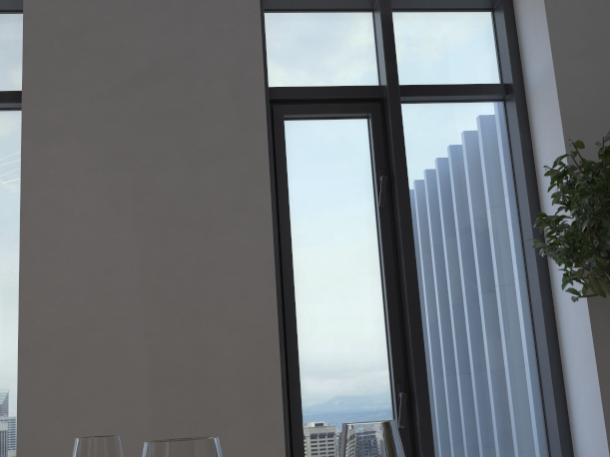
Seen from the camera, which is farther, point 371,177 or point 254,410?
point 371,177

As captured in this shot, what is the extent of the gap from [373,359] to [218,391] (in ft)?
2.84

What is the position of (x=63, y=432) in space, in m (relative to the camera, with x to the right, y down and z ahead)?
(-0.90, 0.76, 3.35)

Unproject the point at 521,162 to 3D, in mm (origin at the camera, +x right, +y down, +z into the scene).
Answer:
(1030, -316, 4208)

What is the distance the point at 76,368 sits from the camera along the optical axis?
11.2ft

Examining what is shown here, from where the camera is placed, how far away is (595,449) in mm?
3722

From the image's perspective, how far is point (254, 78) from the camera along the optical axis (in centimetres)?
374

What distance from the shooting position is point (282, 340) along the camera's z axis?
3.86 m

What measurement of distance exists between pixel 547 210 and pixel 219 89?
160 centimetres

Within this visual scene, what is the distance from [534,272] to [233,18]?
70.8 inches

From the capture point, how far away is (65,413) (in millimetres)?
3363

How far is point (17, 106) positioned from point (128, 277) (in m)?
1.11

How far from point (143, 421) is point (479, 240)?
5.87 ft

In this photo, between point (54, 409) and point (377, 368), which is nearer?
point (54, 409)

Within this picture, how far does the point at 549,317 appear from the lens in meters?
4.04

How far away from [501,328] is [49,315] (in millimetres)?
2028

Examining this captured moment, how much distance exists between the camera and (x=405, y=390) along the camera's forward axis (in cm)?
397

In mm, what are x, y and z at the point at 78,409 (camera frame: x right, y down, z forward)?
(-856, 683, 3372)

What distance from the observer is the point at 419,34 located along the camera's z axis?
4.40 m

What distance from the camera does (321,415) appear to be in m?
3.95

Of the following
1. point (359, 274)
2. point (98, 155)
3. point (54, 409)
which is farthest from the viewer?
point (359, 274)

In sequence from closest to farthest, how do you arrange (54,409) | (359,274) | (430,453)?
(54,409) < (430,453) < (359,274)

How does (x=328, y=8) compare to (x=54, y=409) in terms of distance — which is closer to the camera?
(x=54, y=409)
